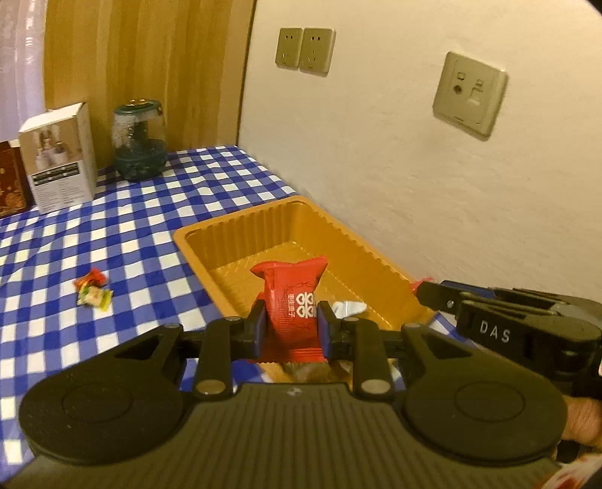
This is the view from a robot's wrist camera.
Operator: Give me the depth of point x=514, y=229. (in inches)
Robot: Approximately 10.3 inches.
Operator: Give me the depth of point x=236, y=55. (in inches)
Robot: Approximately 22.8 inches.
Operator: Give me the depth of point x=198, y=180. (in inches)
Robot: Approximately 22.1 inches.
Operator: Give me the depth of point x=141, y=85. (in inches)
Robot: Approximately 19.1 inches.
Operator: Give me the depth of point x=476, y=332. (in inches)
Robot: Approximately 4.9 inches.
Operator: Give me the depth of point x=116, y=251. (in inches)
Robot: Approximately 14.3 inches.
